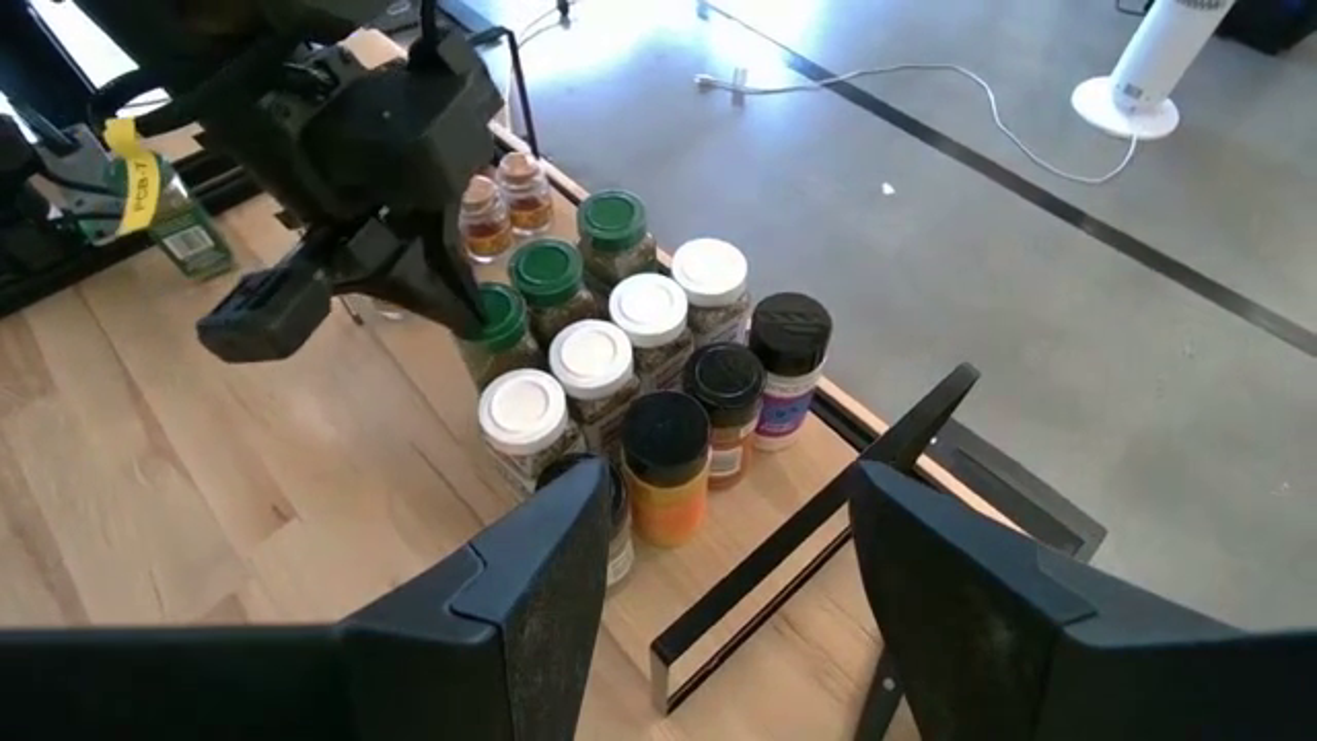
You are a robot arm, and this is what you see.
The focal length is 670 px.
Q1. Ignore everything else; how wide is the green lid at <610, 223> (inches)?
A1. 1.6 in.

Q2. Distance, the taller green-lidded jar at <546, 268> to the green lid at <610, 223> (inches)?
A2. 2.0 in.

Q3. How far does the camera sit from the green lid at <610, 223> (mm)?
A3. 414 mm.

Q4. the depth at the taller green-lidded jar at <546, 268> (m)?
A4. 0.393 m.

